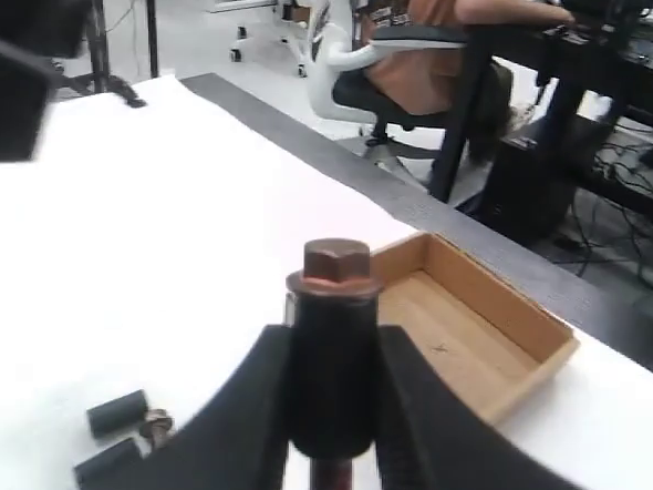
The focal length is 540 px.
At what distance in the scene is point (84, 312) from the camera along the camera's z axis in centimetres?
42.0

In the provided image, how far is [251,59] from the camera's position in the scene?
9.847 feet

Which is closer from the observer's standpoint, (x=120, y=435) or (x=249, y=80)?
(x=120, y=435)

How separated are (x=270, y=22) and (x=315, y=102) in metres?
2.172

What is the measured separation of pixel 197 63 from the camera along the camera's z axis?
9.390 feet

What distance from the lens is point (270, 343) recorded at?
10.6 centimetres

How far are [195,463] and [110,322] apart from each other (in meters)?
0.376

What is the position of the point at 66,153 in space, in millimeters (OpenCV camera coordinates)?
(-281, -99, 593)

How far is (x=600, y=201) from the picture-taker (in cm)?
213.2

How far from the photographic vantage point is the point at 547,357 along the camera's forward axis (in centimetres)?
41.4

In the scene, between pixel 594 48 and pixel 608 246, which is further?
pixel 608 246

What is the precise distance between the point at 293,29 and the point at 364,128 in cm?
140.9

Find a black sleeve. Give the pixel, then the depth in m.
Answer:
(331, 361), 0.106 m

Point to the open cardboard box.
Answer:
(467,327)

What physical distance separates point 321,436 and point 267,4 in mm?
3915

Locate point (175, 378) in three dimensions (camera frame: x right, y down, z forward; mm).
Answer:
(-103, 91, 381)

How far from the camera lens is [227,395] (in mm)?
88

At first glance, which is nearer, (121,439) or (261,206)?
(121,439)

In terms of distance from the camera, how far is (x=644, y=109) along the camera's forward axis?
3.658 ft
